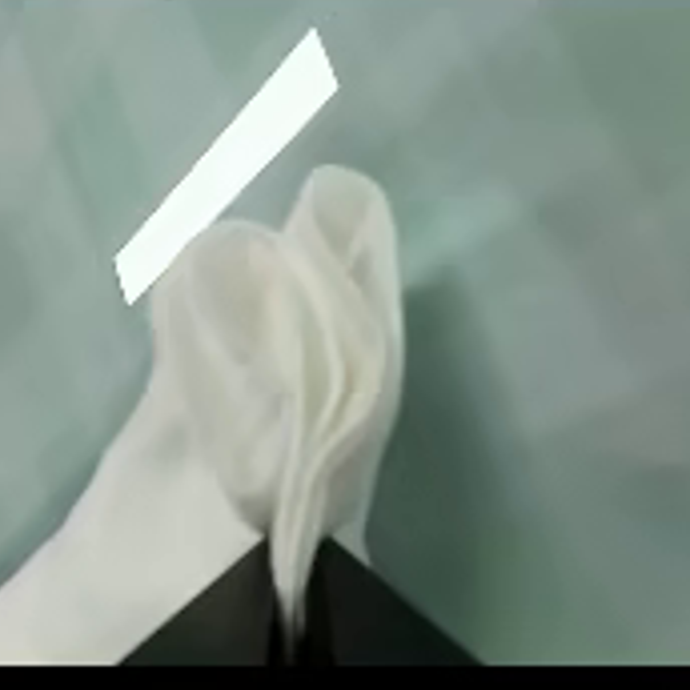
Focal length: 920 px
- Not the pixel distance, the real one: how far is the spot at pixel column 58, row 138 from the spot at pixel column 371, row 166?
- around 5.0 in
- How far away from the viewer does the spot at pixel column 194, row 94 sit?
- around 8.8 in
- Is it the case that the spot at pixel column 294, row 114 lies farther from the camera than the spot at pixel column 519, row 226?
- yes
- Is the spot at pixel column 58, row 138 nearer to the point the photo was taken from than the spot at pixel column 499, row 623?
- no
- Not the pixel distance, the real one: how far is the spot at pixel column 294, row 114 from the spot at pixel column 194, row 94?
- around 1.3 in
